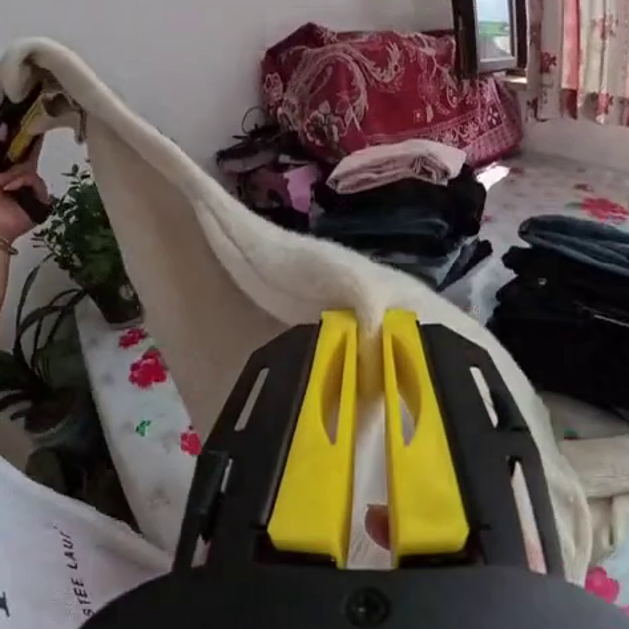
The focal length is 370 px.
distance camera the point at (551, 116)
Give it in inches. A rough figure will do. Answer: 60in.
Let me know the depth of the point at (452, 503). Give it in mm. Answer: 61mm.
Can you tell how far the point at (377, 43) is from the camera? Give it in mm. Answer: 1347mm.
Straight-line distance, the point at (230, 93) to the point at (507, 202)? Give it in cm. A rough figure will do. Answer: 131cm.
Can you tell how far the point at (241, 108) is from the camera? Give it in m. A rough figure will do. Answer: 1.57m.
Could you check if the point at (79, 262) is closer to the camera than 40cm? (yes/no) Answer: No.
